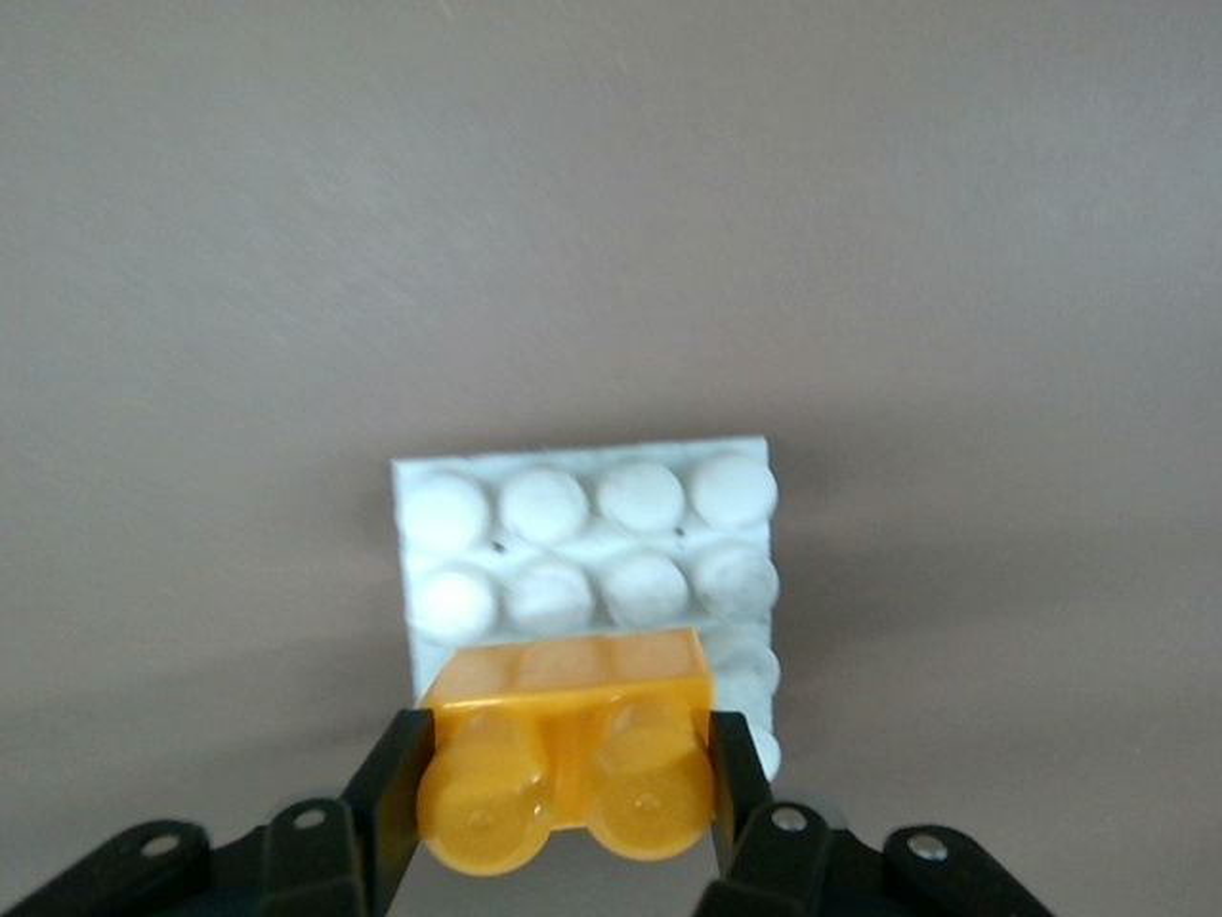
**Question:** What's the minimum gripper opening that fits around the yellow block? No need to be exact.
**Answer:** 54 millimetres wide.

